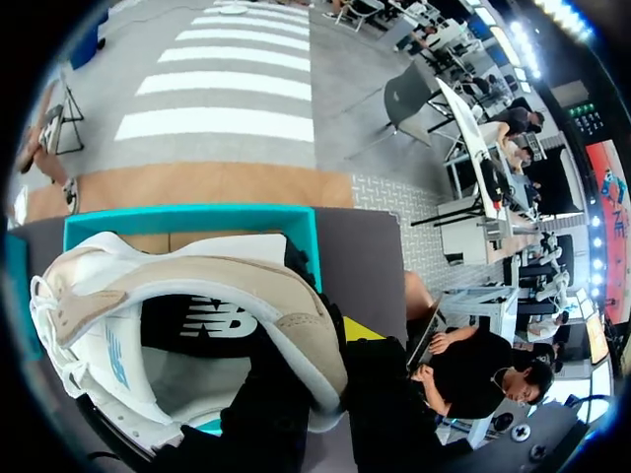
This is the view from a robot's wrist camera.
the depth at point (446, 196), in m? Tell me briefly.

Roughly 2.14 meters.

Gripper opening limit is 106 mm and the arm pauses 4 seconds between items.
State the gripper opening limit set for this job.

The gripper opening limit is 106 mm.

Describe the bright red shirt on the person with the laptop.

The shirt is black, not red.

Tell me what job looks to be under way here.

Handling a shoe at a box

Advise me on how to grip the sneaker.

Hold it gently but firmly by its collar so that the soft material isn't crushed or stretched.

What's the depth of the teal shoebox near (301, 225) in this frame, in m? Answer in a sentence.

It's about 0.29 meters away.

